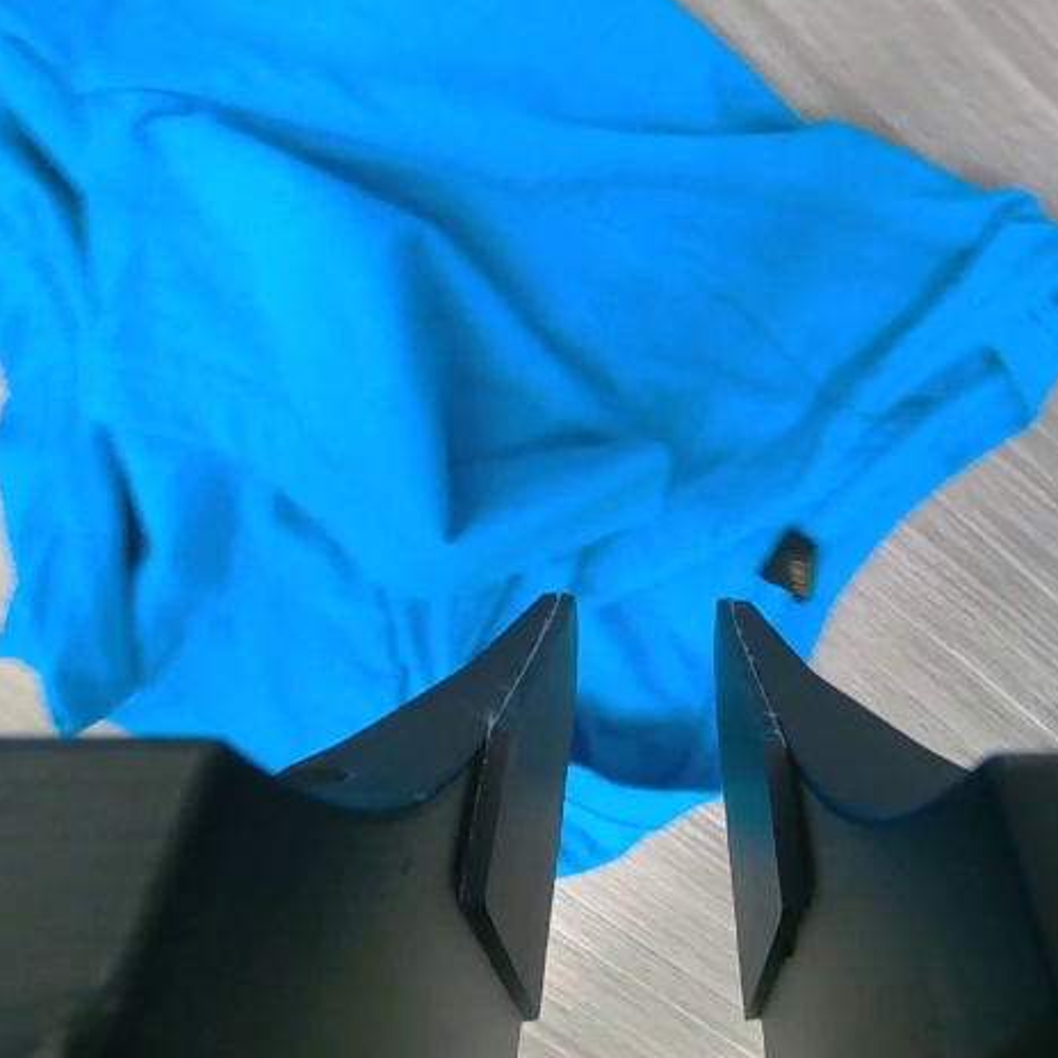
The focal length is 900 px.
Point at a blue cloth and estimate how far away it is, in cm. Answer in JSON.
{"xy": [422, 295], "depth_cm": 20.1}
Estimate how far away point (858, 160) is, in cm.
21.8
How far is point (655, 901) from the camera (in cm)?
29.3
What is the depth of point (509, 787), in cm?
8.2
